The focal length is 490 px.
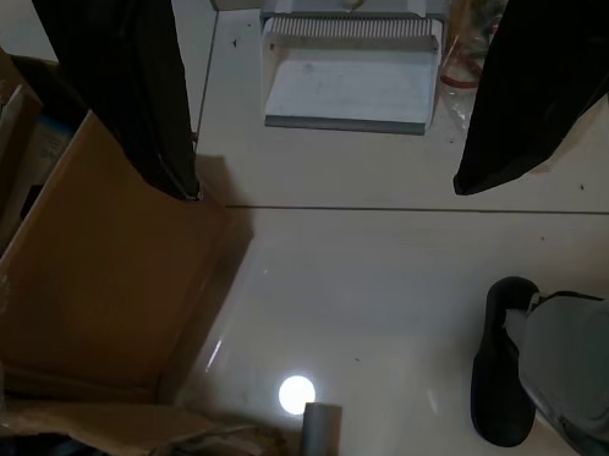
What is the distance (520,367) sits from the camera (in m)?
0.408

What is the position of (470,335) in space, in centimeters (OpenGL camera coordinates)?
(19.5, -12.7, -57.0)

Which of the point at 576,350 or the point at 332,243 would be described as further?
the point at 332,243

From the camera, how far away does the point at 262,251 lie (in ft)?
2.046

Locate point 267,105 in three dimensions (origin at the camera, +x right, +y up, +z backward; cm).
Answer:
(-5.1, 16.4, -66.1)

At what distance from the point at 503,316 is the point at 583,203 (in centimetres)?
17.4

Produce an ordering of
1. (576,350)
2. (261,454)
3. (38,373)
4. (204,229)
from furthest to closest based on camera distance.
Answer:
(204,229) → (261,454) → (38,373) → (576,350)

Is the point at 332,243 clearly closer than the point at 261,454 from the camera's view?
No

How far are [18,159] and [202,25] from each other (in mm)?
469

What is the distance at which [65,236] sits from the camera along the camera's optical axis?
34.9cm

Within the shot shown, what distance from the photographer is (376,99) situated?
639 millimetres

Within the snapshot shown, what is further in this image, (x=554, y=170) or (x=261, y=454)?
(x=554, y=170)

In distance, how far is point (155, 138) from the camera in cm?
8.0

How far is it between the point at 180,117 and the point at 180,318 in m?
0.494

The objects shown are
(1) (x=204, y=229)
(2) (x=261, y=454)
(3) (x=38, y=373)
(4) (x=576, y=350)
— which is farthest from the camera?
(1) (x=204, y=229)

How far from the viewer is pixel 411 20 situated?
582mm

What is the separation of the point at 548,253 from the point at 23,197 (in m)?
0.548

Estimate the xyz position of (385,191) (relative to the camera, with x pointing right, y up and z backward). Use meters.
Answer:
(0.102, 0.046, -0.619)

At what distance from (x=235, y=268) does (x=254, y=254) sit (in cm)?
3.1

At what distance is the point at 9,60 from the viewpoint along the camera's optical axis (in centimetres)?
32.9

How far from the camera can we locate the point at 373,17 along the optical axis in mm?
588

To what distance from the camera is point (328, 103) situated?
25.51 inches

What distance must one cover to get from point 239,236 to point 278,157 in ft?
0.388
